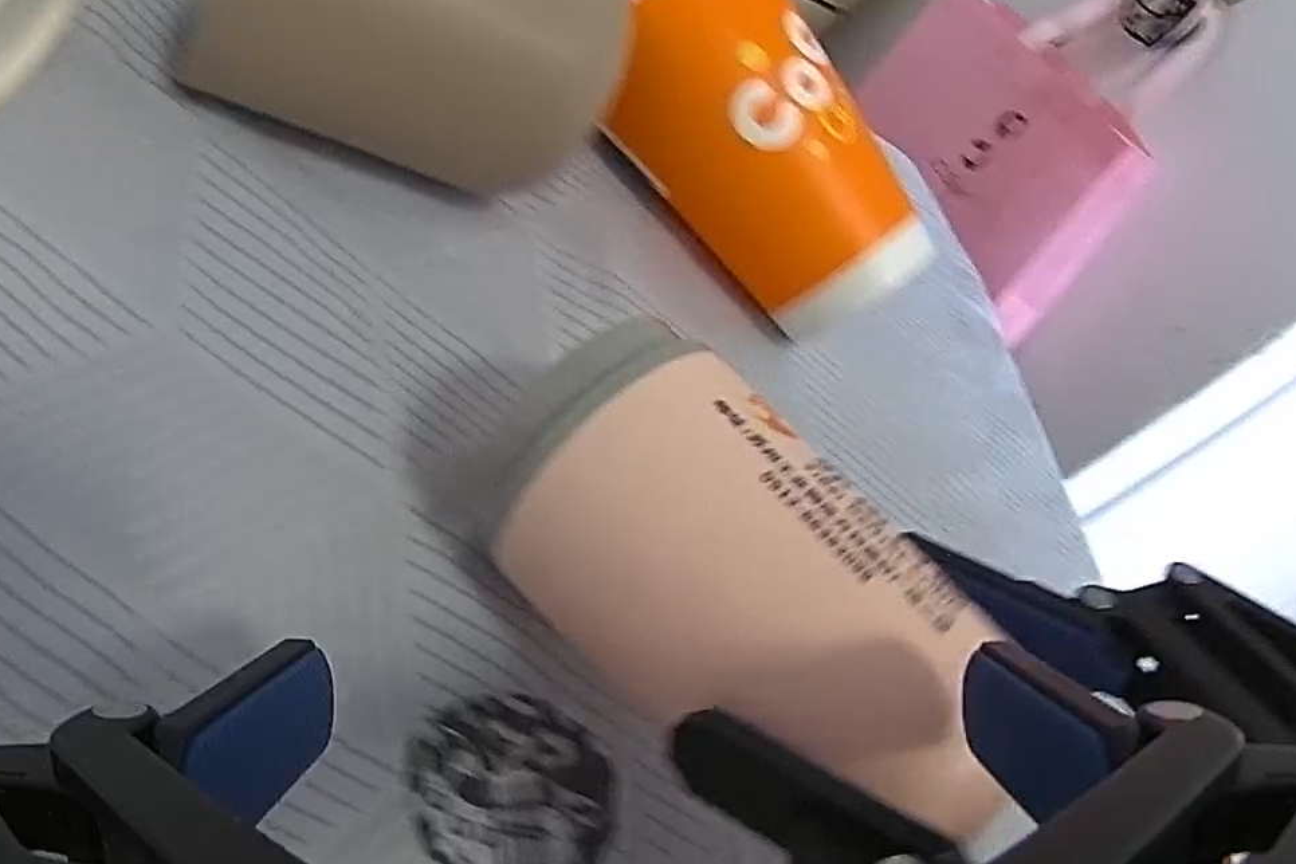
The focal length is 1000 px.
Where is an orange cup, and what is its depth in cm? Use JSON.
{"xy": [735, 112], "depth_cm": 29.2}
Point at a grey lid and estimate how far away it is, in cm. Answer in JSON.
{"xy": [645, 354], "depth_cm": 18.2}
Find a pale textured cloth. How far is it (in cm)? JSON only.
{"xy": [58, 403], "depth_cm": 17.1}
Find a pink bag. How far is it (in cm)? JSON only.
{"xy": [1033, 167], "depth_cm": 85.8}
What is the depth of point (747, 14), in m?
0.29
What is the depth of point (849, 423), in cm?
33.6
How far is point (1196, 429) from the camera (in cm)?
82.6
